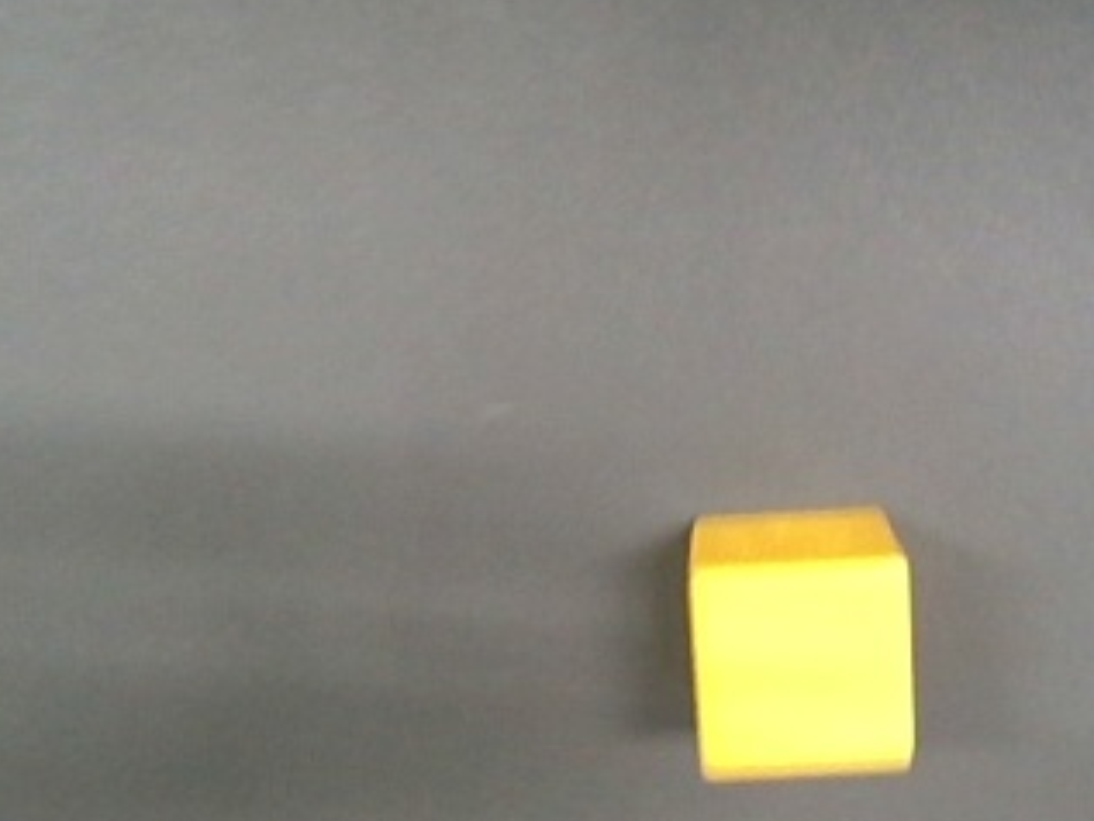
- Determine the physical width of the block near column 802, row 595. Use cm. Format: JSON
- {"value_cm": 4.8}
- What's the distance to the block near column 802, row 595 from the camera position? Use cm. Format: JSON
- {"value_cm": 30.1}
